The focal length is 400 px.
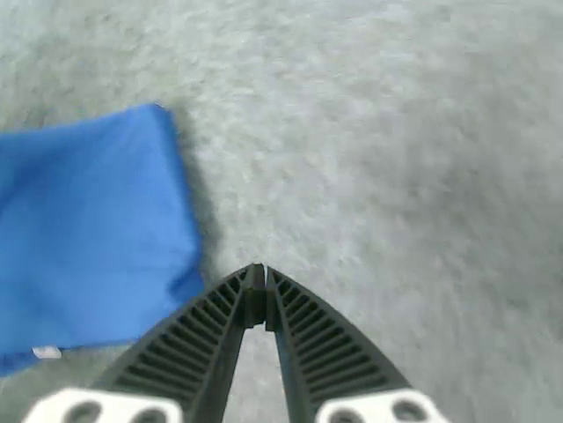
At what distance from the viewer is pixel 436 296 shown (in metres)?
0.241

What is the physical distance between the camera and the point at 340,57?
26.4 centimetres

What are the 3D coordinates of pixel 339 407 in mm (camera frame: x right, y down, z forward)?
(9, 36, 73)

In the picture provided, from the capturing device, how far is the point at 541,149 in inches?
9.70

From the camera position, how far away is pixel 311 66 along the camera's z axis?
0.265m

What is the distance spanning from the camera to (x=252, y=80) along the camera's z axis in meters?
0.268

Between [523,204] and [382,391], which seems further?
[523,204]

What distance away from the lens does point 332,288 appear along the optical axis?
9.71 inches

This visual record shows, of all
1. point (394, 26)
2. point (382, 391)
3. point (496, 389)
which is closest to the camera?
point (382, 391)

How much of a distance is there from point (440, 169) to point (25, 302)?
0.265 m

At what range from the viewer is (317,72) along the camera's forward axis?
265mm

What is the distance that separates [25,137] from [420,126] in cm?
24.8

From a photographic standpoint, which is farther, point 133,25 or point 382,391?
point 133,25

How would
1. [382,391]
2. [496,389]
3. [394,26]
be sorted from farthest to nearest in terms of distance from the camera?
1. [394,26]
2. [496,389]
3. [382,391]

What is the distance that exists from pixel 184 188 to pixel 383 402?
0.642 ft

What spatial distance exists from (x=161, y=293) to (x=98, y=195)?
0.073 metres

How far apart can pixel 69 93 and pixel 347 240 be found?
216mm

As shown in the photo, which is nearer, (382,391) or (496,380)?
(382,391)

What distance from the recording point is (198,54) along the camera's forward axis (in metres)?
0.273

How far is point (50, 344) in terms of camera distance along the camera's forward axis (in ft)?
0.760

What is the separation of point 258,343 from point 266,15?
0.217 m

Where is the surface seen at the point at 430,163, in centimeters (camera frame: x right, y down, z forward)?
(8.9, -3.1, 25.1)

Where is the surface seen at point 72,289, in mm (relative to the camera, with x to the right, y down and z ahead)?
(-129, 46, 236)
